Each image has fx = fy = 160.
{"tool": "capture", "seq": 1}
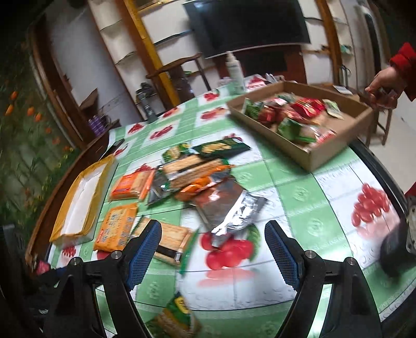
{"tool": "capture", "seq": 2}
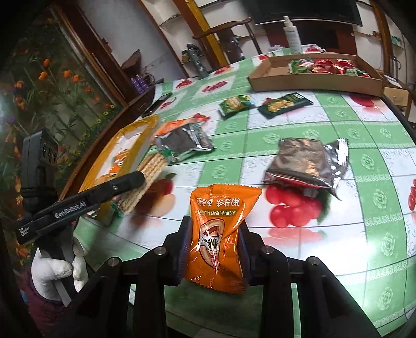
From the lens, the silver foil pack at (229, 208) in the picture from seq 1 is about 17.3 cm away.
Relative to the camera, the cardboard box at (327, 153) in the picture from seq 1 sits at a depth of 18.0 cm.
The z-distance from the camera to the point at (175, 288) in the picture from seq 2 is 13.5 cm.
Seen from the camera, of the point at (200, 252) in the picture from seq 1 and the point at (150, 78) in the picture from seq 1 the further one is the point at (150, 78) in the picture from seq 1.
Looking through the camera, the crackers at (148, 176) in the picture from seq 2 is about 19.2 cm away.
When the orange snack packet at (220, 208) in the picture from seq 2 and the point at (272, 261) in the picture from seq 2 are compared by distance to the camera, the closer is the point at (272, 261) in the picture from seq 2.
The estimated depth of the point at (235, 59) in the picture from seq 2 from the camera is 94.1 cm.
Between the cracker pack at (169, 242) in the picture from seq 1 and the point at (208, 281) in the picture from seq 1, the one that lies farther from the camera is the cracker pack at (169, 242) in the picture from seq 1.
